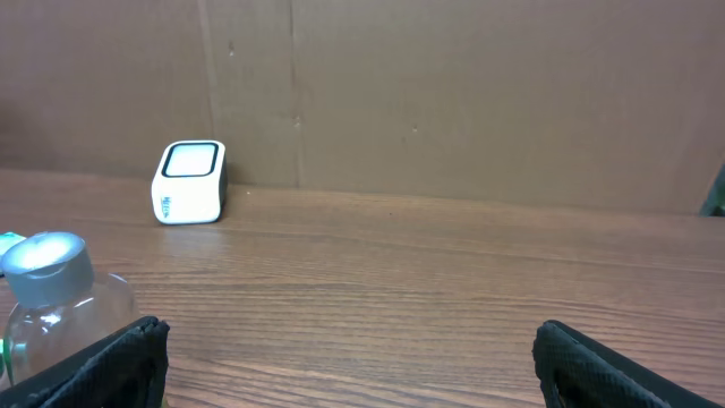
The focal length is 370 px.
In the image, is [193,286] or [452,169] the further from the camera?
[452,169]

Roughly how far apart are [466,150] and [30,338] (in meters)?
0.55

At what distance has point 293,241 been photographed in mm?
484

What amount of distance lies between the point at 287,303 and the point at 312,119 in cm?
32.5

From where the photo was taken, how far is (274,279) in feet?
1.35

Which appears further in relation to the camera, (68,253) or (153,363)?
(68,253)

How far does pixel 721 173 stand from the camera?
55.0 cm

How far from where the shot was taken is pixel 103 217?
533mm

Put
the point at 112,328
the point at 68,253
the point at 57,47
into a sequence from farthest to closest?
the point at 57,47
the point at 112,328
the point at 68,253

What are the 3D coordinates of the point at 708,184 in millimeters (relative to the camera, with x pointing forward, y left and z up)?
(558, -535, 28)

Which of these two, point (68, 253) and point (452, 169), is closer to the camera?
point (68, 253)

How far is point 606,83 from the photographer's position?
0.52m

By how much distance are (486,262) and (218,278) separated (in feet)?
1.04

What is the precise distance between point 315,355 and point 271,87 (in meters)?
0.42

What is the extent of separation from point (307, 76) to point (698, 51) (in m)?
0.54

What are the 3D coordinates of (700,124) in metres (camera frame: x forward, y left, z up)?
(0.524, -0.491, 0.113)

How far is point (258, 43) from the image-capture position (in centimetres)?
55.8

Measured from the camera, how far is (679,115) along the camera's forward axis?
523 mm

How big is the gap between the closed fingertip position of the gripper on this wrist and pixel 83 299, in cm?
16.2

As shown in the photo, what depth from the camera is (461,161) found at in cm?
59.4

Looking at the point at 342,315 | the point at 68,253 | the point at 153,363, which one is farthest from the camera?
the point at 342,315

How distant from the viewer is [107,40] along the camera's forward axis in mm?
589

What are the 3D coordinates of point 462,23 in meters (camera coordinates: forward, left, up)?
(0.510, -0.145, 0.250)

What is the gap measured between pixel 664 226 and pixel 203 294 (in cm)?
65.0

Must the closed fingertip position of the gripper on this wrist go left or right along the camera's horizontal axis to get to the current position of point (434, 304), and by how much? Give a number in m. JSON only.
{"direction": "right", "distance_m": 0.078}

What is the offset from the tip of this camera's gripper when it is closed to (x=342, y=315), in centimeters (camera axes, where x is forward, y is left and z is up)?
(26.7, 1.6, -7.6)

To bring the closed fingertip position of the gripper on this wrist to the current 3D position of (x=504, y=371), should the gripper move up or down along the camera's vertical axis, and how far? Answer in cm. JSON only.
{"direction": "down", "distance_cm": 10.6}
